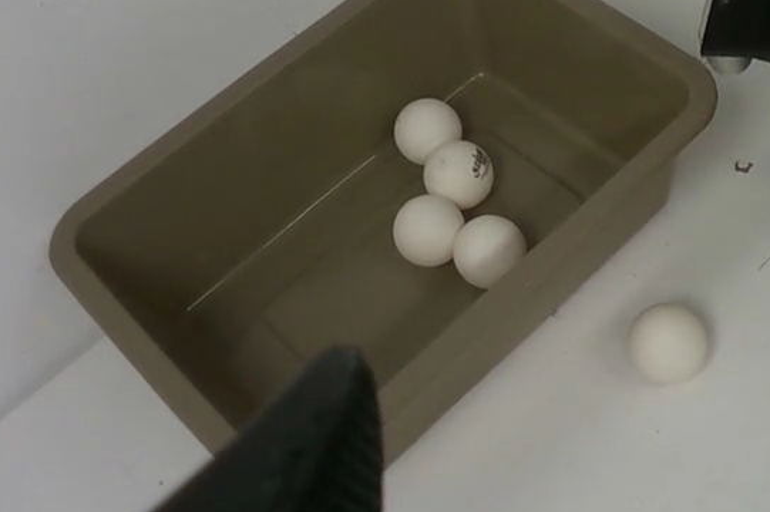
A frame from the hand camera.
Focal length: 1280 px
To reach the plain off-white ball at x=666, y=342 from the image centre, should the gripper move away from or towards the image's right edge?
towards

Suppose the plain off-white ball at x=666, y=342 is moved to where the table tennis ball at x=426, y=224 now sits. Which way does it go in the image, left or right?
left

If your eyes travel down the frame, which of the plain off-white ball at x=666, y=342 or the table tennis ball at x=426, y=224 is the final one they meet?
the plain off-white ball

